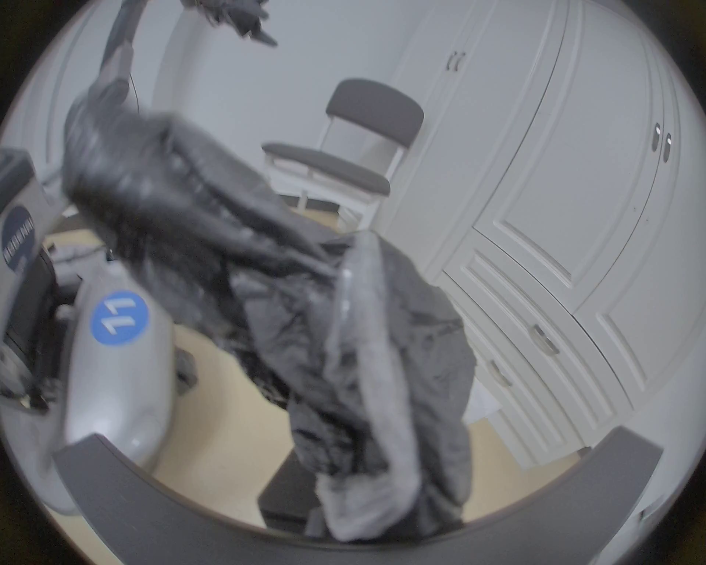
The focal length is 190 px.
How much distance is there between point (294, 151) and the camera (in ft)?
1.438

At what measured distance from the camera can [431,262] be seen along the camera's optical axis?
0.698 m

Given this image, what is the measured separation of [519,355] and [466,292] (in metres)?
0.267

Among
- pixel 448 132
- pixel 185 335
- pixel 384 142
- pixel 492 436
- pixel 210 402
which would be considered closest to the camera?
pixel 210 402

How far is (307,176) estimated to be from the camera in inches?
18.56

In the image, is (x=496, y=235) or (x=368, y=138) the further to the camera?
(x=368, y=138)

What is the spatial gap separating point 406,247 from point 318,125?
924 mm

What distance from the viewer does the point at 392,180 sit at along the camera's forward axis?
818 millimetres

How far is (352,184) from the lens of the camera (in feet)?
1.490

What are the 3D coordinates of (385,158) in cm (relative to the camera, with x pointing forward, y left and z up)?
(82.8, -16.0, 60.9)

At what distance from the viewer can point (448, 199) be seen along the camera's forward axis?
0.610 metres

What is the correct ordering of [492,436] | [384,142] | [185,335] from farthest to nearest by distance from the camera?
[384,142], [492,436], [185,335]

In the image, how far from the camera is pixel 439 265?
671mm

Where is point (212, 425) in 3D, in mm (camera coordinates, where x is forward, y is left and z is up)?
(286, 299, -303)

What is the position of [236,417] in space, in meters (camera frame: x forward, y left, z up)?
(0.323, 0.255, -0.295)

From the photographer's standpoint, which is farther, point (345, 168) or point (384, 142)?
point (384, 142)

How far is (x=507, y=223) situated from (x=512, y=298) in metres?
0.224

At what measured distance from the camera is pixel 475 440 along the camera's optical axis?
44.4 cm

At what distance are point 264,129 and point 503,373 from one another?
1.543 metres

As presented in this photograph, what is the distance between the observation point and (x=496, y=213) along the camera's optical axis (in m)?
0.481

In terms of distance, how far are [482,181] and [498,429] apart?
84.6cm

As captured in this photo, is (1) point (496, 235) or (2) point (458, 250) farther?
(2) point (458, 250)

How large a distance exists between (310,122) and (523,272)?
1.275m
